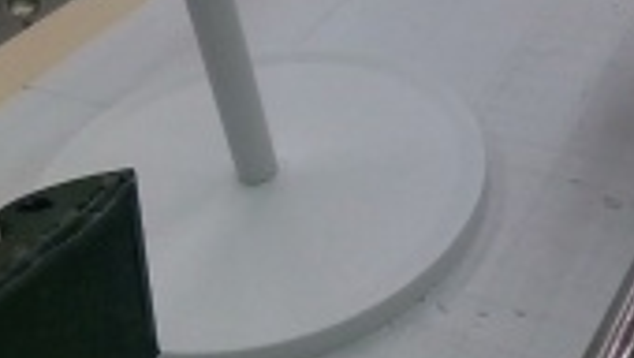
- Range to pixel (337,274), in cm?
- Roughly 32.2 cm from the viewpoint.
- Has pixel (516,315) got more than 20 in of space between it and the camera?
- no
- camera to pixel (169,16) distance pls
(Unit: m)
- Around 0.541 m.
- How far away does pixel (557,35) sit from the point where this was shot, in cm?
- About 44.8 cm.
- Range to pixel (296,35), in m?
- About 0.496 m from the camera.
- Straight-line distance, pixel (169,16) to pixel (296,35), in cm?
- Estimated: 9.4 cm.
